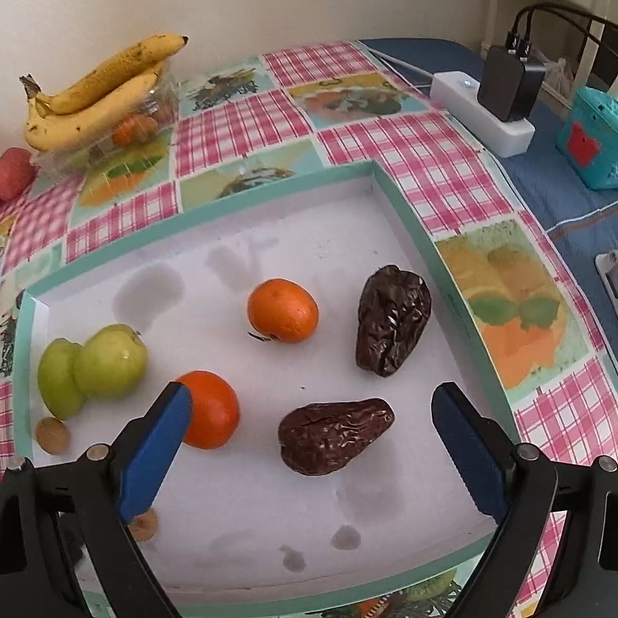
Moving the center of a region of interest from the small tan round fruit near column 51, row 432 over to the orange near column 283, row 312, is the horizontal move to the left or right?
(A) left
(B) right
B
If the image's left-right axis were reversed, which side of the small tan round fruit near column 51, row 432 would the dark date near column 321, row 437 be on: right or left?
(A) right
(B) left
B
